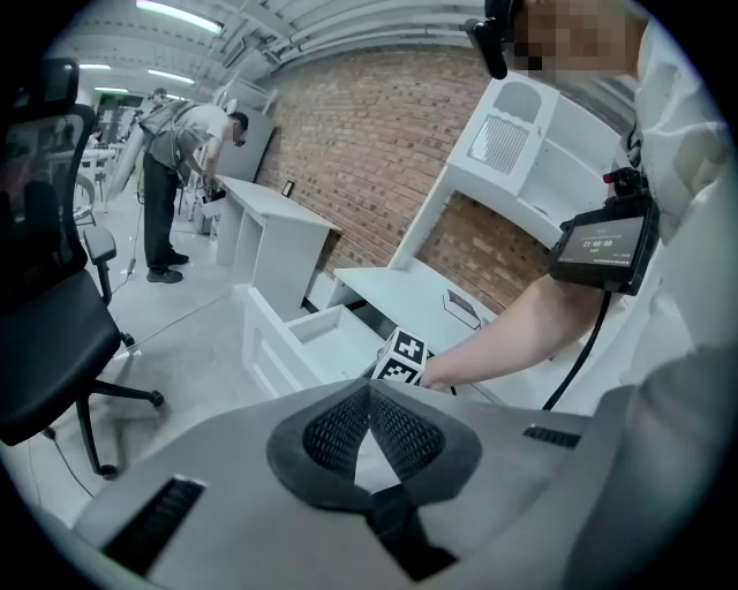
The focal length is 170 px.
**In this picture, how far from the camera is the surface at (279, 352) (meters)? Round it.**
The surface at (279, 352) sits about 0.25 meters away.

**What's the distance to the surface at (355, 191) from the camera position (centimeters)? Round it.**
About 112 centimeters from the camera.

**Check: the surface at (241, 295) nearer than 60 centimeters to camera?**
no

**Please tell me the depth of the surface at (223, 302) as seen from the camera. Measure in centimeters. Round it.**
Roughly 104 centimeters from the viewpoint.

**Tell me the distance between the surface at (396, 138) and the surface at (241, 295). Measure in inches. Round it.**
Around 60 inches.

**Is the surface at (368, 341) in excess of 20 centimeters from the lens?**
yes

